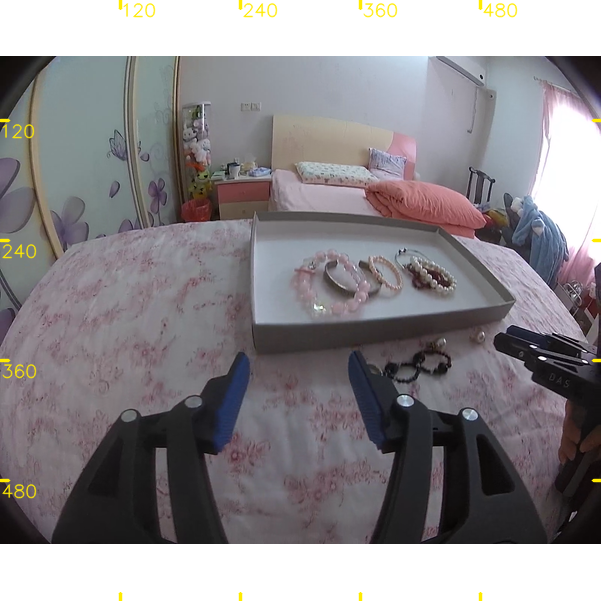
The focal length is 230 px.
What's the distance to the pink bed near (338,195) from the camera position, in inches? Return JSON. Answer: {"estimate_in": 57.0}
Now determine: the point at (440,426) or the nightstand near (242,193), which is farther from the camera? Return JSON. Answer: {"estimate": "nightstand near (242,193)"}
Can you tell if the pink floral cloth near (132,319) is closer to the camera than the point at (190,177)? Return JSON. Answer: {"estimate": true}
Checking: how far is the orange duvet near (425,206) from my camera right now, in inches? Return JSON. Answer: {"estimate_in": 41.1}
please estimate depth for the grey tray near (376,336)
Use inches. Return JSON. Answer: {"estimate_in": 7.1}
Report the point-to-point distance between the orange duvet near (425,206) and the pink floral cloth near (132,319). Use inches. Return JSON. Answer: {"estimate_in": 51.9}
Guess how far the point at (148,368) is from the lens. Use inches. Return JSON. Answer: {"estimate_in": 6.0}
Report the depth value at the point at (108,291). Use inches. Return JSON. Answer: {"estimate_in": 8.3}
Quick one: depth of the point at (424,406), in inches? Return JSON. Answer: {"estimate_in": 2.7}
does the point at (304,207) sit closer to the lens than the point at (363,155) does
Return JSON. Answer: {"estimate": true}
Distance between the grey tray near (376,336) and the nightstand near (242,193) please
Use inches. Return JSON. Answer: {"estimate_in": 73.4}
